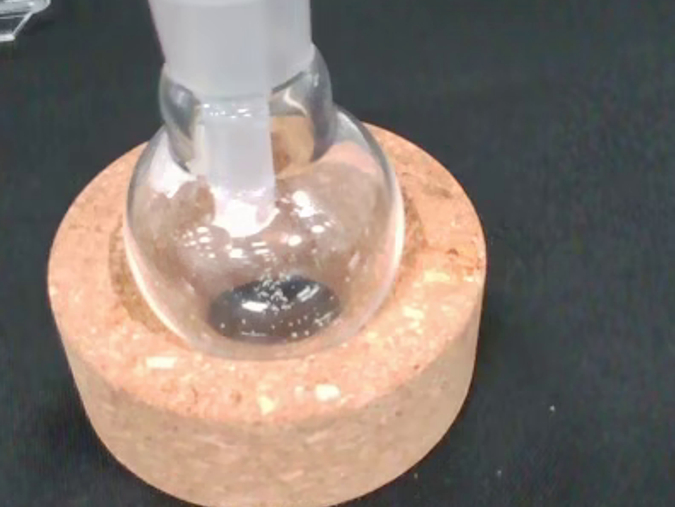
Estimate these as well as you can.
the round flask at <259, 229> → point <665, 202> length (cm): 11
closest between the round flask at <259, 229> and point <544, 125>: round flask at <259, 229>
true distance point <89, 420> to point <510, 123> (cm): 13
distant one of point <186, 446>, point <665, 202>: point <665, 202>
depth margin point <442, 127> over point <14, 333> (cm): 5
